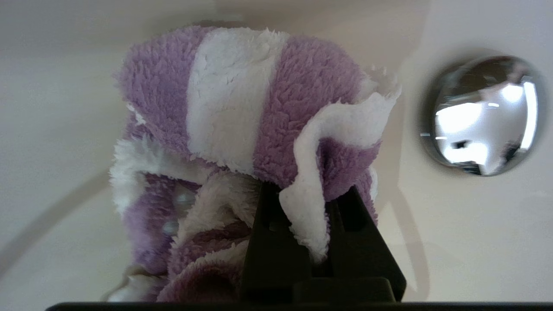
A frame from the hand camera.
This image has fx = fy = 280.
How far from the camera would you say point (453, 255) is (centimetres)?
19.0 centimetres
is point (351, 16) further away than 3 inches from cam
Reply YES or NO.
YES
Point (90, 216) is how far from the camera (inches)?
5.8 inches
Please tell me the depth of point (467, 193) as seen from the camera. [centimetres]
18.5 centimetres
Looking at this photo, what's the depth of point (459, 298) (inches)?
7.6 inches
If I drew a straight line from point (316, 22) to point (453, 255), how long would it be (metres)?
0.176 metres
